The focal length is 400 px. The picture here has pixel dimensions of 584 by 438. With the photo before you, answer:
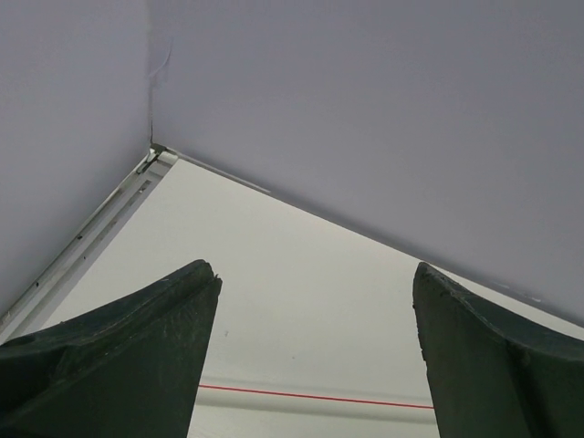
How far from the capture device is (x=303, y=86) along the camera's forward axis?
0.52 metres

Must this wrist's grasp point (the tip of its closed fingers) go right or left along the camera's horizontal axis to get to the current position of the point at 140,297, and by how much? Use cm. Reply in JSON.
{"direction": "left", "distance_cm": 4.8}

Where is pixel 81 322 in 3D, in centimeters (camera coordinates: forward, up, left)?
(9.2, -2.3, 4.7)

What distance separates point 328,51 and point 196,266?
0.41 meters

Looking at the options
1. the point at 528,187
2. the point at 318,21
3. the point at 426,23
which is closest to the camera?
the point at 426,23

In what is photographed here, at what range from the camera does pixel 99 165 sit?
0.57 m

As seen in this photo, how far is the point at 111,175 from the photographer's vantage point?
2.017ft

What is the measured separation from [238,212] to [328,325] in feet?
0.73

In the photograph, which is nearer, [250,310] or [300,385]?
[300,385]

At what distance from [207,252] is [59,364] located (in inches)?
20.31

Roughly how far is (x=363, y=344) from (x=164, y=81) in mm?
471

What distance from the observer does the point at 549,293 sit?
637mm

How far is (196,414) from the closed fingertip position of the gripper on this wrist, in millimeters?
374

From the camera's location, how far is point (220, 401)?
45.6cm

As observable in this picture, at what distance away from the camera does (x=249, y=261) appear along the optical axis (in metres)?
0.58

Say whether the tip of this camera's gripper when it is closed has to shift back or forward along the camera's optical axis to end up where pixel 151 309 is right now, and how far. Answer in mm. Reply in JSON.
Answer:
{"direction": "back", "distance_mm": 50}

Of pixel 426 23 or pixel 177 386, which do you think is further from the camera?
pixel 426 23

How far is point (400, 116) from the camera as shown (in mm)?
498

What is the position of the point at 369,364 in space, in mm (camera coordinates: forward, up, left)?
(524, -196, -104)

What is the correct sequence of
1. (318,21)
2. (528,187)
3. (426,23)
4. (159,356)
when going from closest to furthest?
(159,356) → (426,23) → (318,21) → (528,187)

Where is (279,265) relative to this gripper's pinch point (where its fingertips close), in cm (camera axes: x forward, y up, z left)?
(43.9, -5.0, 2.5)

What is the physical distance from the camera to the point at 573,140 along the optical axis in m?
0.44

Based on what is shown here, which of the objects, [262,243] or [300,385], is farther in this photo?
[262,243]

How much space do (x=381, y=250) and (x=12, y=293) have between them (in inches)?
19.95

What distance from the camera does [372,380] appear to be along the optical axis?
1.673 feet

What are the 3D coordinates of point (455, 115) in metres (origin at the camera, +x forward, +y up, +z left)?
(0.471, 0.127, -0.201)

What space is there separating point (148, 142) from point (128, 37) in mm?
205
